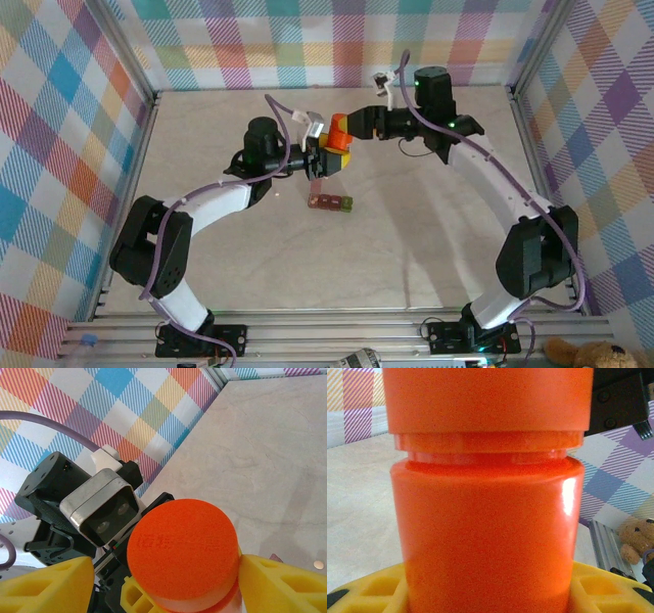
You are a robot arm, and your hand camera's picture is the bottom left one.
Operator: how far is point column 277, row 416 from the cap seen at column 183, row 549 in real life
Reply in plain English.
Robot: Somewhere around 50.7 cm.
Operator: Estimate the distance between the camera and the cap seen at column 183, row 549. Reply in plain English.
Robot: The cap seen at column 183, row 549 sits about 8.4 cm away.
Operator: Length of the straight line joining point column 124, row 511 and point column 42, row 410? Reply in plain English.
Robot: Around 59.0 cm, point to point.
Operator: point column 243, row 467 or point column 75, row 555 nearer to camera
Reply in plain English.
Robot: Point column 75, row 555 is closer.
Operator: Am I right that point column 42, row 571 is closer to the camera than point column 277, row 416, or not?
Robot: yes
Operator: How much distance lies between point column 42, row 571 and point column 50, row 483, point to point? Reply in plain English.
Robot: Roughly 12.8 cm.
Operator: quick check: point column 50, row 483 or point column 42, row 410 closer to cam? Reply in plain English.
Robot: Point column 50, row 483, I think.
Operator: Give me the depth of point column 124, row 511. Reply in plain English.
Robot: 13.9 cm, roughly.
